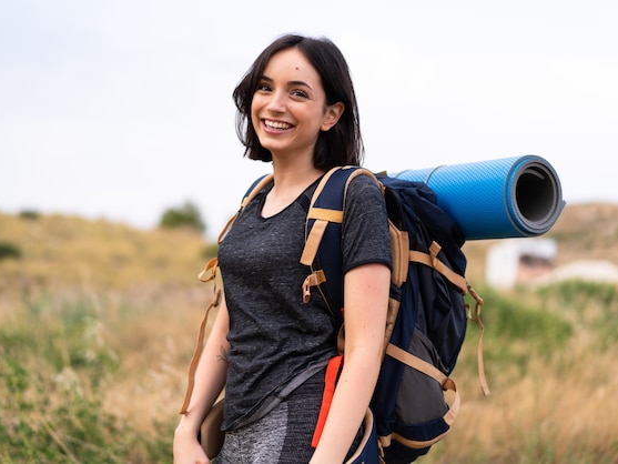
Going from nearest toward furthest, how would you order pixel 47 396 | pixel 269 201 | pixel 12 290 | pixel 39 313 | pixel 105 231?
1. pixel 269 201
2. pixel 47 396
3. pixel 39 313
4. pixel 12 290
5. pixel 105 231

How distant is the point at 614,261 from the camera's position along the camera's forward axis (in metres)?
41.8

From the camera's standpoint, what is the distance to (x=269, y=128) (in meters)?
2.21

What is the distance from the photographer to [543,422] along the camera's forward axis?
4.91m

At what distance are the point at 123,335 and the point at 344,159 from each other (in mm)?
7157

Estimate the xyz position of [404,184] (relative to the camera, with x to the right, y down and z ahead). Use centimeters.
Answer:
(28, -14, 220)

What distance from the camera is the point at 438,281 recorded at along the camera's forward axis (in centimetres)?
213

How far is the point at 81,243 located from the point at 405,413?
33.9 m

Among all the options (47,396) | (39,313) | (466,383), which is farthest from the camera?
(39,313)

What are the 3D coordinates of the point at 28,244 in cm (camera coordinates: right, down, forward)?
(-1182, 54, 3168)

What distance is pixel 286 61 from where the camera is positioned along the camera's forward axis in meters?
2.17

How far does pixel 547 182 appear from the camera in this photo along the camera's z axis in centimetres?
216

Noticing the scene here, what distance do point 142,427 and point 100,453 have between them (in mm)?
379

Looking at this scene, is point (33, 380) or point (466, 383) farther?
point (466, 383)

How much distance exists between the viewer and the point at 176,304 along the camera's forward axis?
11831 mm

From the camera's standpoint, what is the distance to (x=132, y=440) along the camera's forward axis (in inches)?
174

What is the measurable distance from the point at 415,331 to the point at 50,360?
604cm

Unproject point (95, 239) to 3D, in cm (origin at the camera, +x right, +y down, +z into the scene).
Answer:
(-1034, 35, 3651)

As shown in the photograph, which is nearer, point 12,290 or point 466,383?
point 466,383

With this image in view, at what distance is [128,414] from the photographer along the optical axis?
4.69m

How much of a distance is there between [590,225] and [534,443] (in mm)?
48316

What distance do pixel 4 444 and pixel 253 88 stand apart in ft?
8.91
